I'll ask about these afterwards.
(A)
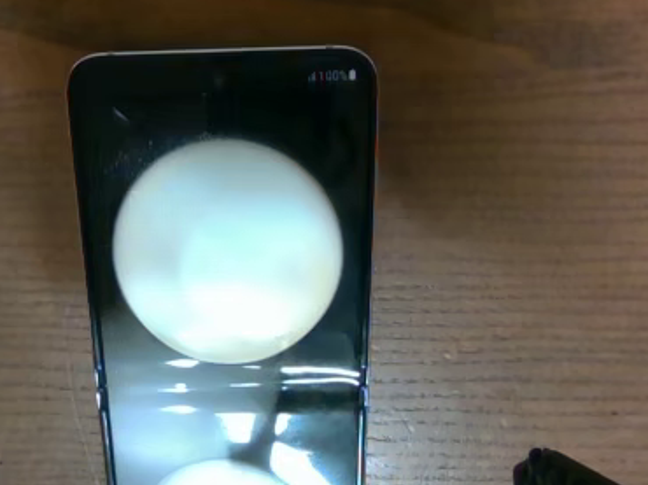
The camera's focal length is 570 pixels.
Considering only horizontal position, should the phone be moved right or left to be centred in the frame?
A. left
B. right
B
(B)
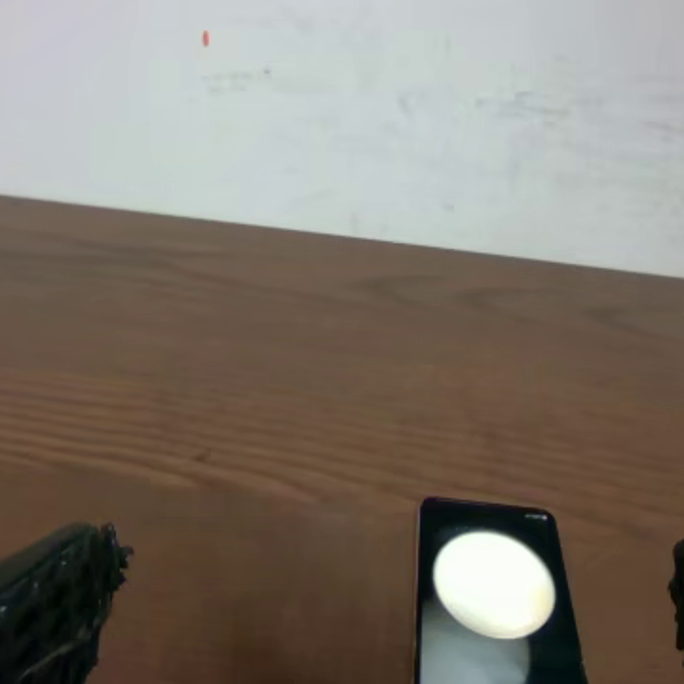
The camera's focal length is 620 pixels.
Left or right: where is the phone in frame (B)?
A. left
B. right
B
